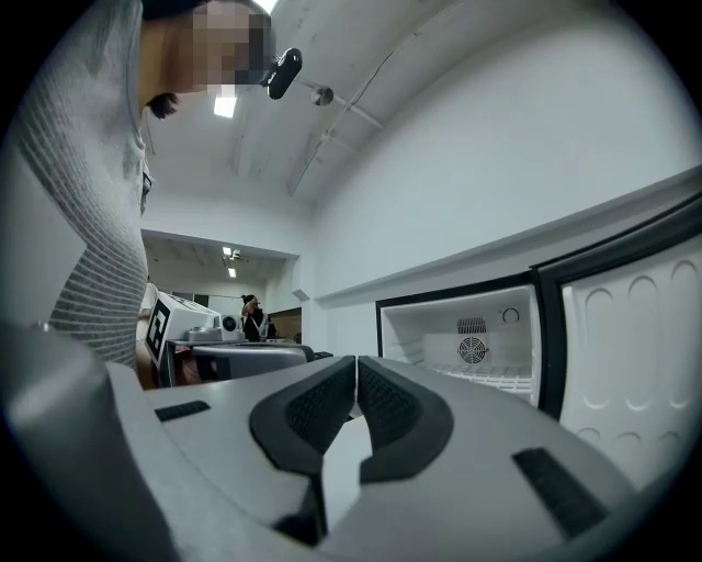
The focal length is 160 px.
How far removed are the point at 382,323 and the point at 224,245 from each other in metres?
2.46

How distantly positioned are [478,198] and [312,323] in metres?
2.25

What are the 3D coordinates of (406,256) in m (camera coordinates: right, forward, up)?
(0.353, 1.099, 0.146)

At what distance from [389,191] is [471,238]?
31.83 inches

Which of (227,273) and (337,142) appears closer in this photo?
(337,142)

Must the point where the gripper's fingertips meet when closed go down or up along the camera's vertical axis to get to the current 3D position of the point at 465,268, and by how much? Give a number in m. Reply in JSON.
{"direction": "up", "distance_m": 0.107}

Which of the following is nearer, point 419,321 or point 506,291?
point 506,291

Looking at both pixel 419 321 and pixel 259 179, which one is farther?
pixel 259 179

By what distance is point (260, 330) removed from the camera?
8.772 feet

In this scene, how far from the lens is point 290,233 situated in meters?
2.46

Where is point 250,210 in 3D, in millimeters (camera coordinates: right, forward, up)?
(-1555, 2143, 1007)

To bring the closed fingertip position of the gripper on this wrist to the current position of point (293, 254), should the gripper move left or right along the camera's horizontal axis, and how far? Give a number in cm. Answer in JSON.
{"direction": "left", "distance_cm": 92.8}

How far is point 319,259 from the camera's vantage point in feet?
7.60

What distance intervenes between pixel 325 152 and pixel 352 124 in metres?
0.53

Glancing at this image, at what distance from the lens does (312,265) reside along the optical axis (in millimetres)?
2529

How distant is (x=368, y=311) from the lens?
1542 millimetres

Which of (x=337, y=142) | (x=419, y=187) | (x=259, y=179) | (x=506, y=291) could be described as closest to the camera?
(x=506, y=291)

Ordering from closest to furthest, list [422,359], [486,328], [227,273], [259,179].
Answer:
[486,328], [422,359], [259,179], [227,273]

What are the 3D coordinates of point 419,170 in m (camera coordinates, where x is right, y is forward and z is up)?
(0.470, 1.039, 0.777)

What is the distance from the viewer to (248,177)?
2.19m

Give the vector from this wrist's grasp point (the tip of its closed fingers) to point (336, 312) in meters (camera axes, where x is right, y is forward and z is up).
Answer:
(-0.224, 1.930, -0.380)

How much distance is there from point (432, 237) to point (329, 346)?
1825 millimetres

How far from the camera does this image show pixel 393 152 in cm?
127.9

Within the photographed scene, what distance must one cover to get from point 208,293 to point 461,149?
689.4 cm

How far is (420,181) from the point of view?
103.3 cm

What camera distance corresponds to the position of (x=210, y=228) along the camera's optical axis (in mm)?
1751

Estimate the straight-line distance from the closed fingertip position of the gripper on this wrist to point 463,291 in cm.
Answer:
30.0
